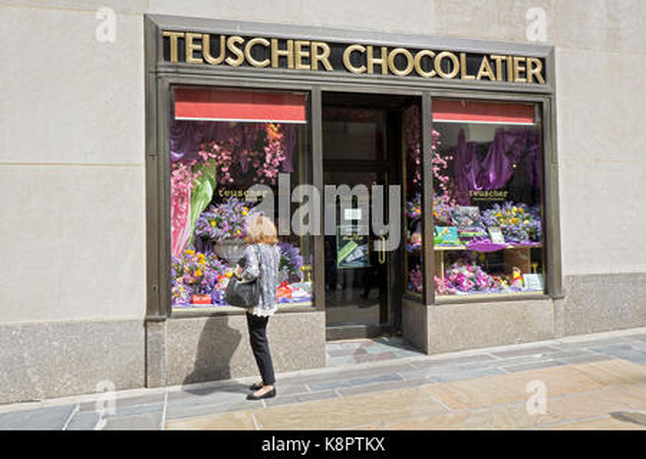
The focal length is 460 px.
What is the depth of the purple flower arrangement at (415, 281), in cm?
607.8
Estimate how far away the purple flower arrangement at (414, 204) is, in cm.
605.9
